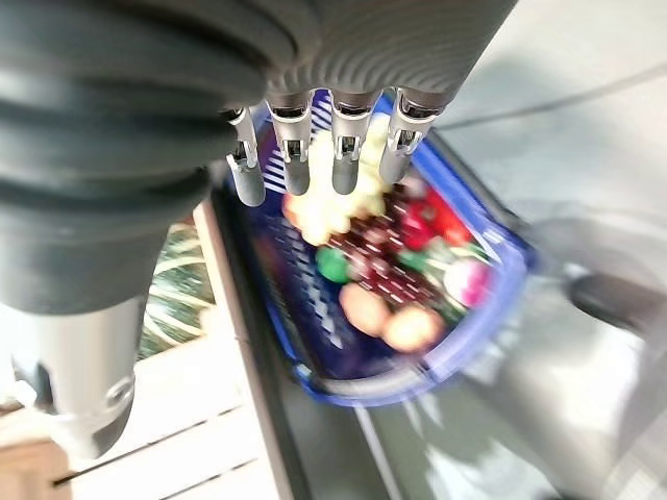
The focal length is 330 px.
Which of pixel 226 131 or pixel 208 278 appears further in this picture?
pixel 208 278

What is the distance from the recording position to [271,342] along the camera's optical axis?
1.616 ft

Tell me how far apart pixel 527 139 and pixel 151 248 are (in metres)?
0.77

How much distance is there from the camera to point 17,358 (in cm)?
6.3

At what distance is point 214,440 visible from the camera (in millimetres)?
495

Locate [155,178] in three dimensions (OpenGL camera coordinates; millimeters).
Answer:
(-26, 14, -55)

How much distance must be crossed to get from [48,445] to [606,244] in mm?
945

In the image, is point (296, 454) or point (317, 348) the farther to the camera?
point (317, 348)

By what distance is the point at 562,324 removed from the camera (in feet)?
2.00

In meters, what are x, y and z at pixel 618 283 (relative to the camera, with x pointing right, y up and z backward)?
(0.496, -0.032, -0.547)

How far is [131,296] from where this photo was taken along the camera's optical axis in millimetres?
66

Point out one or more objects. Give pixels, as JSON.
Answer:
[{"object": "basket", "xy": [417, 380]}]

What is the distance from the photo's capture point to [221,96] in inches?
2.22

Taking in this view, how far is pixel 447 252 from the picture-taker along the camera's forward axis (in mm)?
512

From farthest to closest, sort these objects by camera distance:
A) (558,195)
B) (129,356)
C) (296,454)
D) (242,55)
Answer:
(558,195), (296,454), (129,356), (242,55)

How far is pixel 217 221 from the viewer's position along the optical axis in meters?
0.54

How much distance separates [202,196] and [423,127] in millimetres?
109

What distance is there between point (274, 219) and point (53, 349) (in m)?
0.59
